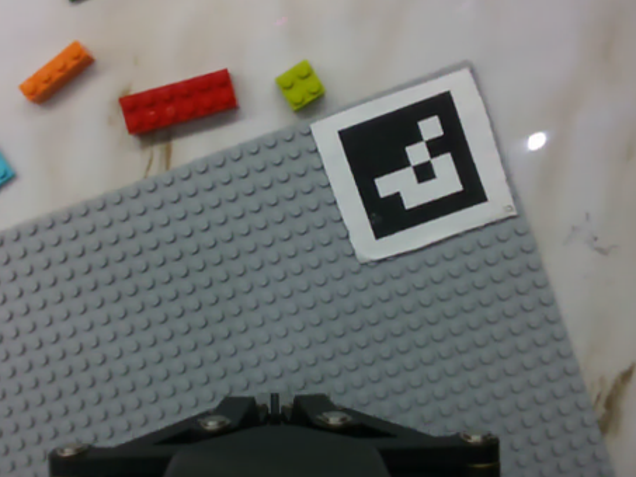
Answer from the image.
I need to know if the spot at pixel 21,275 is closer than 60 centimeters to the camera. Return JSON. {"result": true}
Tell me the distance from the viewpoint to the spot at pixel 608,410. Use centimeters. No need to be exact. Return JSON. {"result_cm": 28}
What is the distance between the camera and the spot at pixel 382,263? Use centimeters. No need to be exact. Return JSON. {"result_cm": 28}
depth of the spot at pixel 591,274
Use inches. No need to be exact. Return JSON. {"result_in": 11}
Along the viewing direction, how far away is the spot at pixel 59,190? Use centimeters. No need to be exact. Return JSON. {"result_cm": 27}
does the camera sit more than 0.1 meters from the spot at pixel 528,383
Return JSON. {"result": true}
